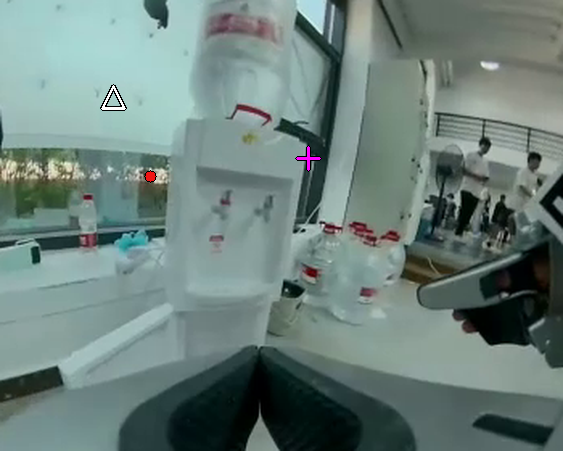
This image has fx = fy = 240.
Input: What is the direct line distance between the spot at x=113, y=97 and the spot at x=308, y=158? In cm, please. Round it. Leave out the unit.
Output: 163
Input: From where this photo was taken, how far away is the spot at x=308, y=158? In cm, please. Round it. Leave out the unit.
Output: 214
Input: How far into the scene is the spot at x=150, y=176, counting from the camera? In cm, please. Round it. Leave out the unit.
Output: 101
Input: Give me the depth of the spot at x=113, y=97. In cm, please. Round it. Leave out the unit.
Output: 78
